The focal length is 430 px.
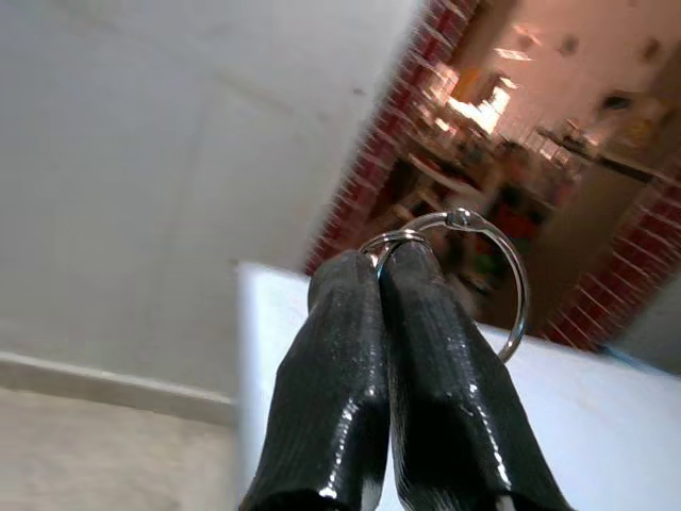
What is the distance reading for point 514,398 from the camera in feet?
0.204

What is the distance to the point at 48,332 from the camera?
92.8 centimetres

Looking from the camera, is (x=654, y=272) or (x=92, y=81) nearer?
(x=92, y=81)

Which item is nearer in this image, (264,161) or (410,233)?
(410,233)

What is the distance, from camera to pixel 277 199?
912 mm

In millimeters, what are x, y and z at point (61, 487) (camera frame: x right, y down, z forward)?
(-542, 455, 837)

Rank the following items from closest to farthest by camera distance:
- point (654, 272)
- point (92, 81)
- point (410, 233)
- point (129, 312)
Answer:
point (410, 233) → point (92, 81) → point (129, 312) → point (654, 272)

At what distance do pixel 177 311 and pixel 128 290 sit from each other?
112 mm

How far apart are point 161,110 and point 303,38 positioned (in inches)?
12.01

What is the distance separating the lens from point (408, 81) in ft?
2.767

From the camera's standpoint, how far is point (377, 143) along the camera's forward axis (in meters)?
0.876

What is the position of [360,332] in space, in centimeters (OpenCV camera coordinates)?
(0.3, 1.2, 6.6)

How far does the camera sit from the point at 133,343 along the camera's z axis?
97.9 centimetres

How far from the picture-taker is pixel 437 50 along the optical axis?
0.830 m

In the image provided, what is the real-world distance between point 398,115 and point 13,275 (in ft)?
2.755

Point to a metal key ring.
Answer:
(512,279)

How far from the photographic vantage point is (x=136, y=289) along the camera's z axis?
92.9cm

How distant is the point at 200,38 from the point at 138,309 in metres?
0.575
